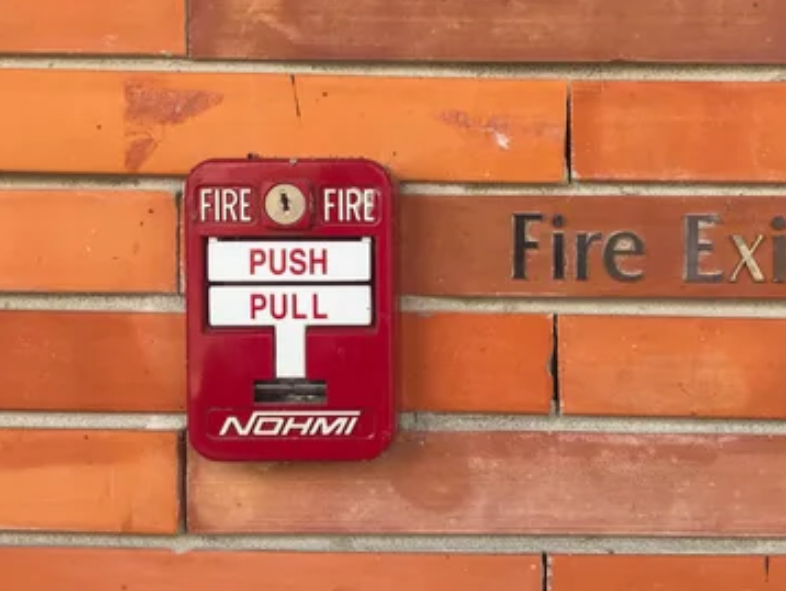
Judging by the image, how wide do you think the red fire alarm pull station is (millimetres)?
81
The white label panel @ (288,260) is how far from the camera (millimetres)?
459
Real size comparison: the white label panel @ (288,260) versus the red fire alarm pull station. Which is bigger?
red fire alarm pull station
